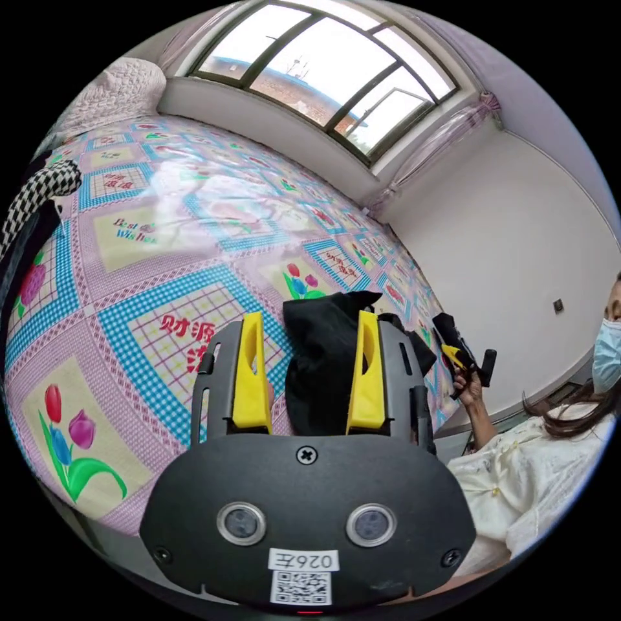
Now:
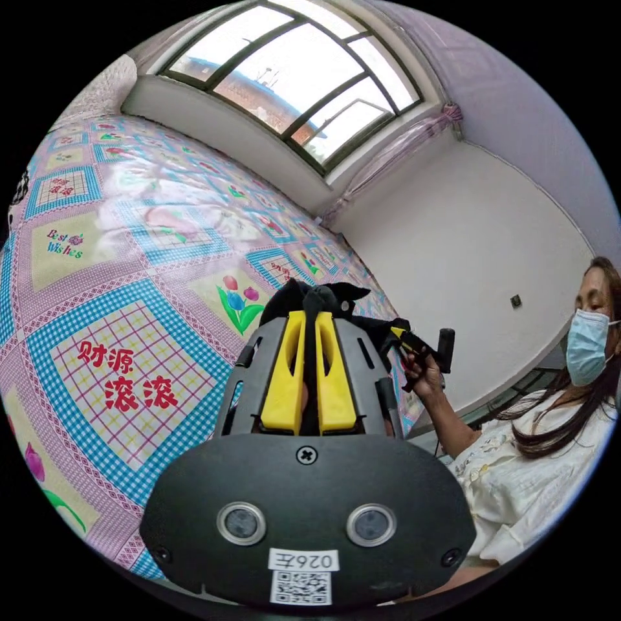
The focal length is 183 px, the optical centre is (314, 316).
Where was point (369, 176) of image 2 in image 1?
[414, 167]
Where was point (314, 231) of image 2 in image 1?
[362, 223]
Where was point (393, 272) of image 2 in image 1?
[440, 265]
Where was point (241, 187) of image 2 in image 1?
[291, 180]
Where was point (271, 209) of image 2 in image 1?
[321, 201]
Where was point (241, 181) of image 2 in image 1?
[290, 174]
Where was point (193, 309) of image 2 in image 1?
[264, 291]
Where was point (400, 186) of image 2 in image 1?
[446, 177]
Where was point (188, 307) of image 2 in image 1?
[260, 290]
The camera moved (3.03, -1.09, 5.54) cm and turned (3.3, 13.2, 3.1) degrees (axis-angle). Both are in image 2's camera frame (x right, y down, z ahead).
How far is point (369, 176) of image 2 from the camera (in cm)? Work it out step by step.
Match in image 1: (414, 167)
Lens distortion: too large to triangulate
Estimated depth ≈ 158.8 cm
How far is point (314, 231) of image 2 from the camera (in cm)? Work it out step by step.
Match in image 1: (362, 223)
Lens distortion: too large to triangulate
Estimated depth ≈ 143.2 cm
